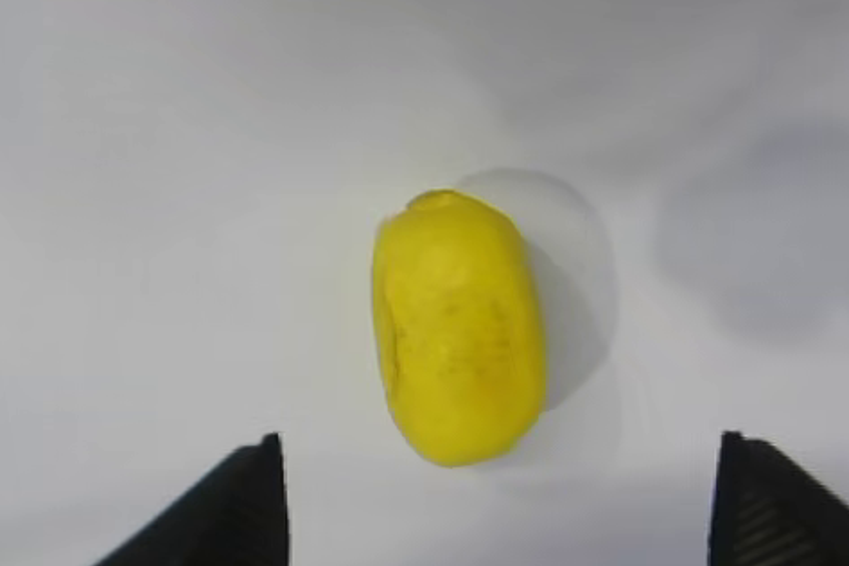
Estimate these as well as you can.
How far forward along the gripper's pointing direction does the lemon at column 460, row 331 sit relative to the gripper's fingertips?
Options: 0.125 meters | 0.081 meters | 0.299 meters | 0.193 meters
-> 0.081 meters
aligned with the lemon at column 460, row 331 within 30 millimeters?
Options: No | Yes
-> Yes
